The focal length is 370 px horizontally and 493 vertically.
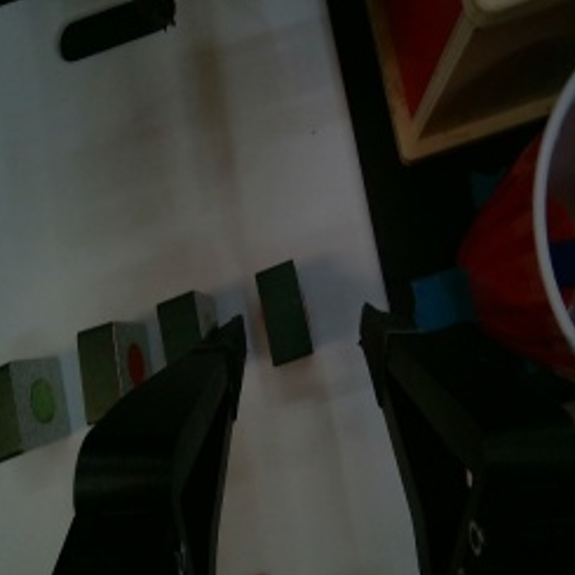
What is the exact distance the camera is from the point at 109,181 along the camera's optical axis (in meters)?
0.23

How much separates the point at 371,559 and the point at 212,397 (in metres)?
0.15

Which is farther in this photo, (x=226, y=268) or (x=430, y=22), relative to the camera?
(x=226, y=268)

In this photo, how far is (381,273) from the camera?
8.54 inches

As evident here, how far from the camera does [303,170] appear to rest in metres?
0.23

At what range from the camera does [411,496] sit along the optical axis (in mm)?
106

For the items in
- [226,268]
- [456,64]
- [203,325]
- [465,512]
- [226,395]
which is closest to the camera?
[465,512]

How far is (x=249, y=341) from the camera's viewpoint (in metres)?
0.22

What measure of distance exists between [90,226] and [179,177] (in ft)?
0.20

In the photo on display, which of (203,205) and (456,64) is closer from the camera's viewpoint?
(456,64)

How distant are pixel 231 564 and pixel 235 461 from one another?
4.3cm

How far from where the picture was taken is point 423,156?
0.22m

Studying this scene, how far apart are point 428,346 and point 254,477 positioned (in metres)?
0.14

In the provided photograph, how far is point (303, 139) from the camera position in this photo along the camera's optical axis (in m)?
0.23

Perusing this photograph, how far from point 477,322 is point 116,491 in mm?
198

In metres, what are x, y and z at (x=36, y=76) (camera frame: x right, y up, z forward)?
(-0.169, 0.106, 0.243)

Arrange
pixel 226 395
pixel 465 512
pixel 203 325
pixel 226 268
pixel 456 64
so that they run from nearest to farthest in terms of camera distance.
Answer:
pixel 465 512
pixel 226 395
pixel 456 64
pixel 203 325
pixel 226 268

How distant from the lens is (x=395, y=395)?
4.75 inches

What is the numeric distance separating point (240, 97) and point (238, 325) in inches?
5.56

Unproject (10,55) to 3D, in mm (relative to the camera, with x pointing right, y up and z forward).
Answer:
(-188, 118, 246)

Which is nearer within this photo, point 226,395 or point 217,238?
point 226,395

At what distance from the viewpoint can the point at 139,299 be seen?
0.23 meters

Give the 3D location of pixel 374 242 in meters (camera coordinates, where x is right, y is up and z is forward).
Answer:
(0.052, 0.020, 0.219)
